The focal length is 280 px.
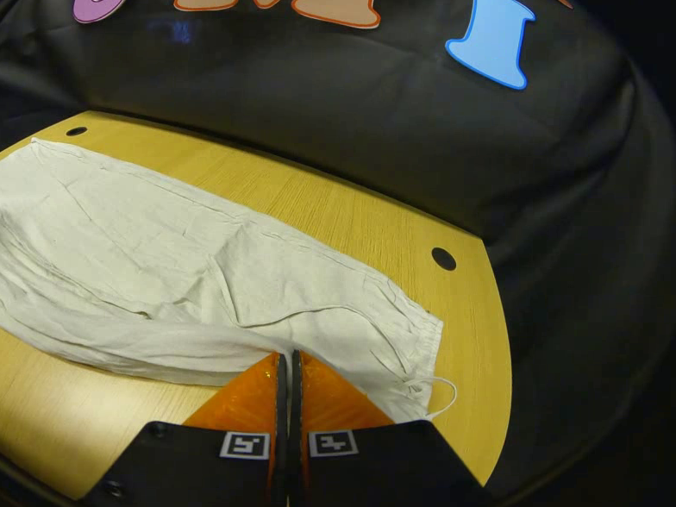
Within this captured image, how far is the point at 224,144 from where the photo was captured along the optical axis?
46.7cm

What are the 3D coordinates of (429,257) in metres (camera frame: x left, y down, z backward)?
(-0.152, 0.008, -0.439)

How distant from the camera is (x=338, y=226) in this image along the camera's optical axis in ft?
1.337

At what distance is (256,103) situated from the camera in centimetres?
39.9

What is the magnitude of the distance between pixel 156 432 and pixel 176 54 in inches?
23.33

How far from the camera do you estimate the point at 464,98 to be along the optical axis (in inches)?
14.09

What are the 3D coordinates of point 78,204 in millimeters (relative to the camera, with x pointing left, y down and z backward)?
(349, -72, -245)

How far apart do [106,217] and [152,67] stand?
14.80 inches

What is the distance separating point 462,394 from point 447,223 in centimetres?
38.2

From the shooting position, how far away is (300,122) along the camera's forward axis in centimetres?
42.2

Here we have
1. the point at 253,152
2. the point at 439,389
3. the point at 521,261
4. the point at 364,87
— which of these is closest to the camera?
the point at 439,389

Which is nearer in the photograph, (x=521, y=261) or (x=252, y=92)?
(x=252, y=92)

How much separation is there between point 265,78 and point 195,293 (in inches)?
15.70

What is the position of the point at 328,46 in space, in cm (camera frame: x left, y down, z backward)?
(-0.5, -36.5, -31.9)

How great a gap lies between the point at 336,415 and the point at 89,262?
11.87 inches

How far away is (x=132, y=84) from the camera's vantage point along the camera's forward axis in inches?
13.66

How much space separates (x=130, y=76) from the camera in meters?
0.332

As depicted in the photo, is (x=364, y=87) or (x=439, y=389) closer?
(x=439, y=389)

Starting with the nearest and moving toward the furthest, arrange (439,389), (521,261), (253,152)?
(439,389) → (253,152) → (521,261)

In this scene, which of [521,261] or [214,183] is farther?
[521,261]

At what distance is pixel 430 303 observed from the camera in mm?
363

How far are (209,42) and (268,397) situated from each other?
55.3cm

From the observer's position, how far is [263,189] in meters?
0.407
